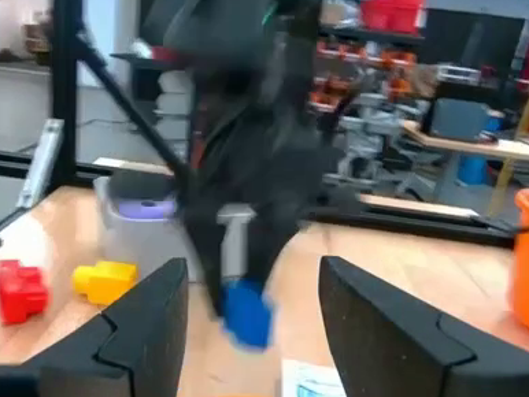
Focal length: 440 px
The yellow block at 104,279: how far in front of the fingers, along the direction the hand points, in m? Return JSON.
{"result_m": 0.272}
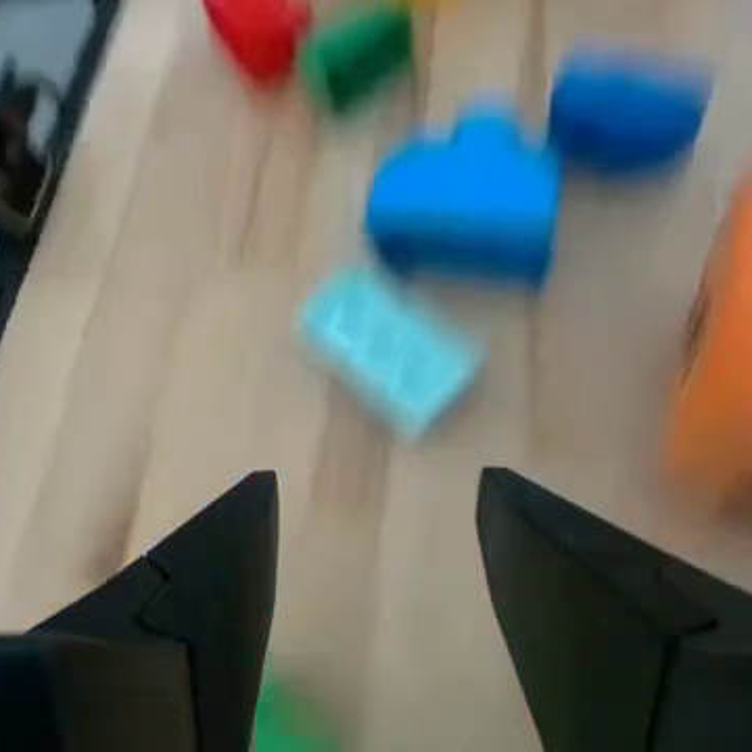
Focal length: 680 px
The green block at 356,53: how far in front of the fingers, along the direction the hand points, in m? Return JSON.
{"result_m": 0.215}
